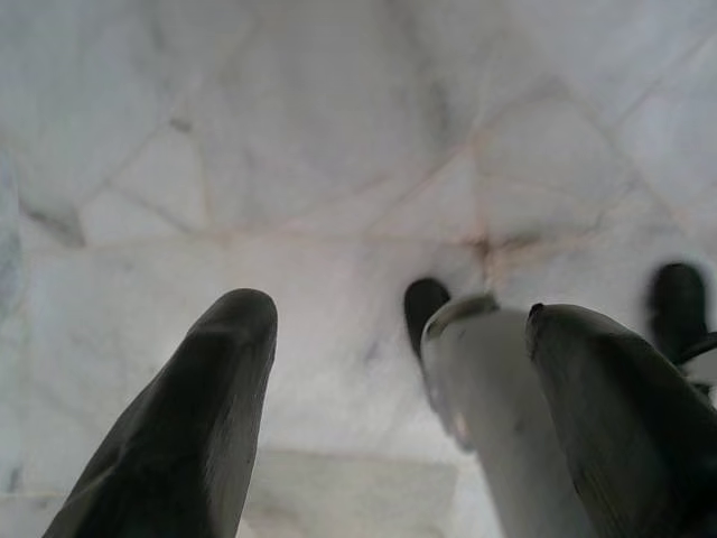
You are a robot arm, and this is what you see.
Of the surface at (112, 267) and the surface at (240, 498), the one with the larger depth is the surface at (112, 267).
The vector from the surface at (112, 267) to the floor at (280, 168) has a length of 29 centimeters.
The vector from the surface at (383, 463) to the surface at (401, 21) has a length of 62 centimeters.
Measured in 3D, the distance from the surface at (513, 151) to the surface at (429, 108) is 13 centimeters.
